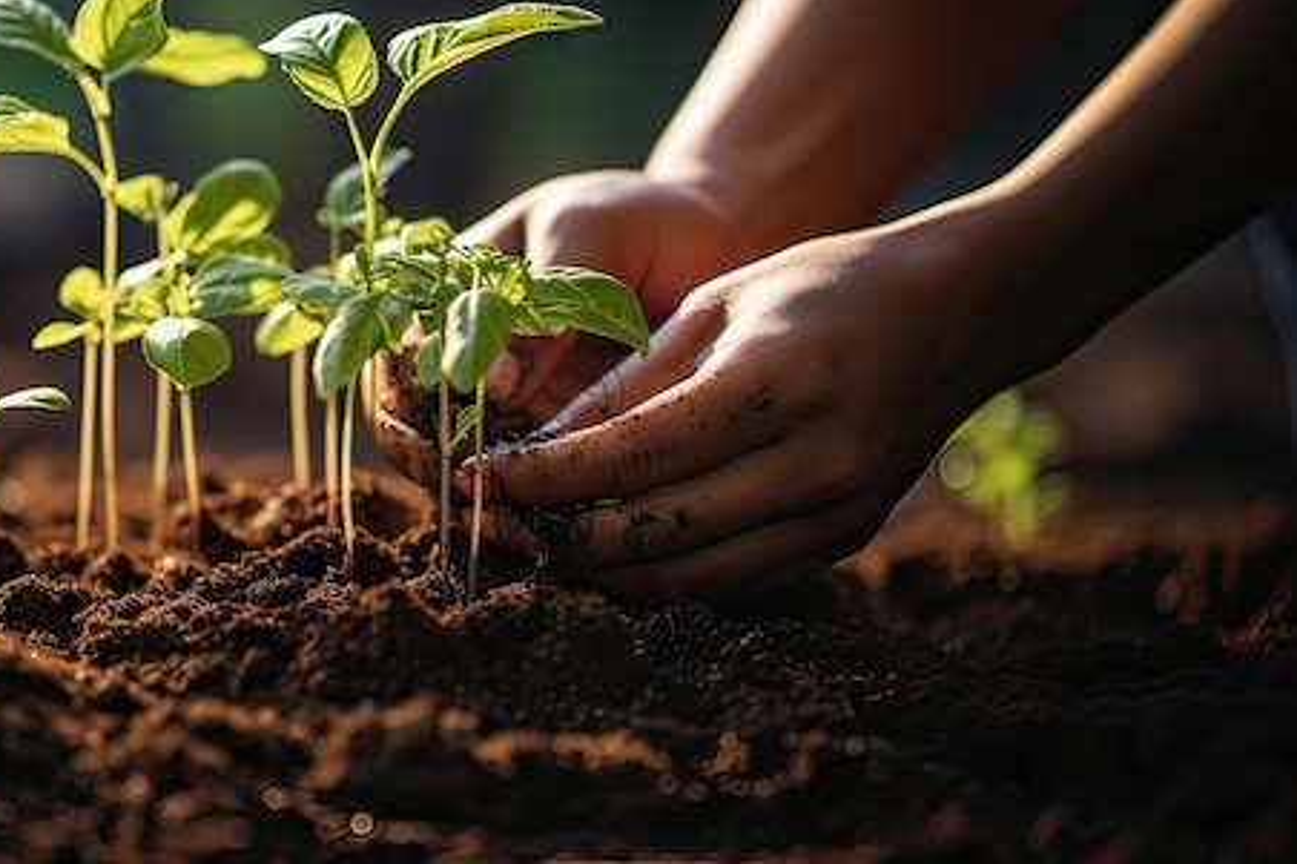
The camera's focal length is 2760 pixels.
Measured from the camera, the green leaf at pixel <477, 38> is 29 inches away.
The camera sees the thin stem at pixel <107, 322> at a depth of 33 inches.
